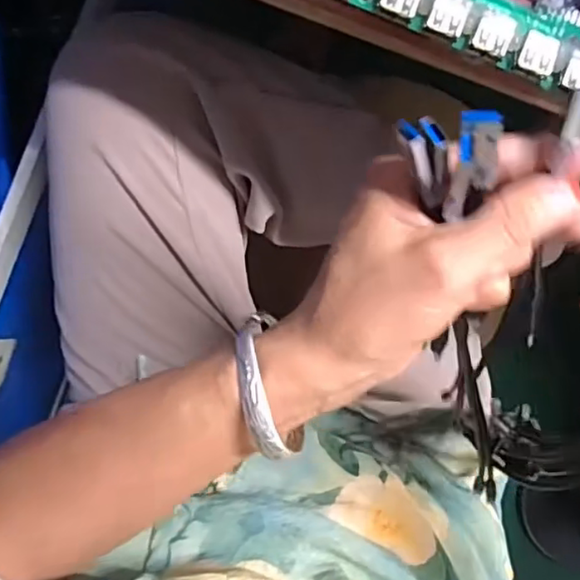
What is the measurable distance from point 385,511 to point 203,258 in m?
0.195

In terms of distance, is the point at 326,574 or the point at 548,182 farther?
the point at 326,574

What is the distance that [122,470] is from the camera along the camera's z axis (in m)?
0.237

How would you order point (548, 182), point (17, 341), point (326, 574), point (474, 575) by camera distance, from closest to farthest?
point (548, 182)
point (326, 574)
point (474, 575)
point (17, 341)

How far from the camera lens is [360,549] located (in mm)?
304

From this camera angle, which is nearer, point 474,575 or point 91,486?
point 91,486

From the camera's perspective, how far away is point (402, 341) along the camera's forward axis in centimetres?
20.6

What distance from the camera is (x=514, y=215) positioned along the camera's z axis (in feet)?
0.642

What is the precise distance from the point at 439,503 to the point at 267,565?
15.7 cm

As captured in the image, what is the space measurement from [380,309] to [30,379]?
457 mm

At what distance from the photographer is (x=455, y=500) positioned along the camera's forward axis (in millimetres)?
416

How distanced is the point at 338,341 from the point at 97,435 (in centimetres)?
10.2

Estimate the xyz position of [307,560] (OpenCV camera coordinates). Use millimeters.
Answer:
(10, 139, 313)

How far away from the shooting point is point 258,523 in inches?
12.22

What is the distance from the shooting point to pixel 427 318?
0.663 feet

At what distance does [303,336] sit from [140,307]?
0.694 feet

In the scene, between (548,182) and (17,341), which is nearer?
(548,182)

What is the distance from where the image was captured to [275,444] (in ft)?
0.736

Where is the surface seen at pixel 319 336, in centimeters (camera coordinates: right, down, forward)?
(1.1, 1.7, 21.4)

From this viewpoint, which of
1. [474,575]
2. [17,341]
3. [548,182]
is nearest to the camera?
[548,182]

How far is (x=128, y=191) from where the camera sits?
377 millimetres

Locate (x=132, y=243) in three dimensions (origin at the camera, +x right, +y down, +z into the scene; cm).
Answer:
(-9.5, -2.8, 38.9)

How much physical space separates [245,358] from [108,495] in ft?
0.249
